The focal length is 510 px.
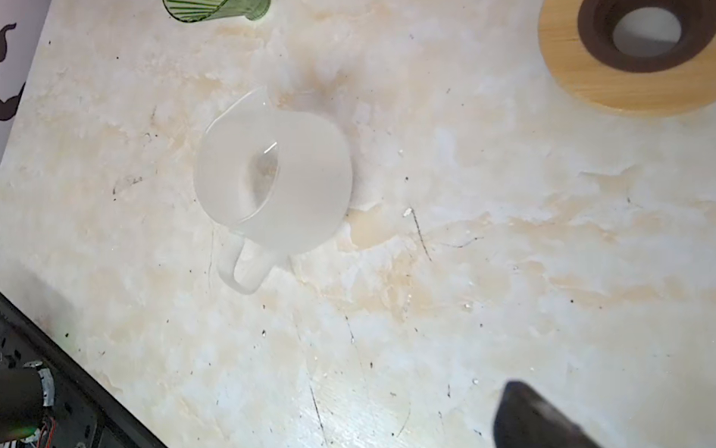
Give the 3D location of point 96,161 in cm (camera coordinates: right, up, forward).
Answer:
(-29.4, 6.3, 52.9)

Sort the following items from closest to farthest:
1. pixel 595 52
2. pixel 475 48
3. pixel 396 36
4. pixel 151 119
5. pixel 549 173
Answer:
pixel 595 52
pixel 549 173
pixel 475 48
pixel 396 36
pixel 151 119

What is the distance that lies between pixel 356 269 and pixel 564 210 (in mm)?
136

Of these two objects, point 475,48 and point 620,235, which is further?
point 475,48

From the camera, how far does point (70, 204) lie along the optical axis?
21.26 inches

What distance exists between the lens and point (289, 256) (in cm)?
41.2

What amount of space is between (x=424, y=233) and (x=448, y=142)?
0.197ft

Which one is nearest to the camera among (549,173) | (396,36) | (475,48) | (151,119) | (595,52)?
(595,52)

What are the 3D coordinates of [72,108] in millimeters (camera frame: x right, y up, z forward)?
(-351, 130, 562)

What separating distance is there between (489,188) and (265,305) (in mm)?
188

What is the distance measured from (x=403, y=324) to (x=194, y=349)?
18.9 cm

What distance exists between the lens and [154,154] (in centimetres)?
48.8

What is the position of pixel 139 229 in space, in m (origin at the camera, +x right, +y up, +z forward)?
(-0.219, -0.007, 0.487)

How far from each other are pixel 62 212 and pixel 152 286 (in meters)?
0.178

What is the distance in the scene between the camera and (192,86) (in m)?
0.475

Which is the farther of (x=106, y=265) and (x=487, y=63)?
(x=106, y=265)

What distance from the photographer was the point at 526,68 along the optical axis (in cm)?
34.6

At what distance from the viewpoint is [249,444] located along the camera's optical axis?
41.1cm

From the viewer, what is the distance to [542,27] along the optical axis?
1.046 feet

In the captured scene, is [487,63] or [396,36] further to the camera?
[396,36]

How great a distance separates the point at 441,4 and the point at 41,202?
0.504 m

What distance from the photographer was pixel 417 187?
371 mm

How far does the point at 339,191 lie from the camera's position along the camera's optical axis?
0.376 metres
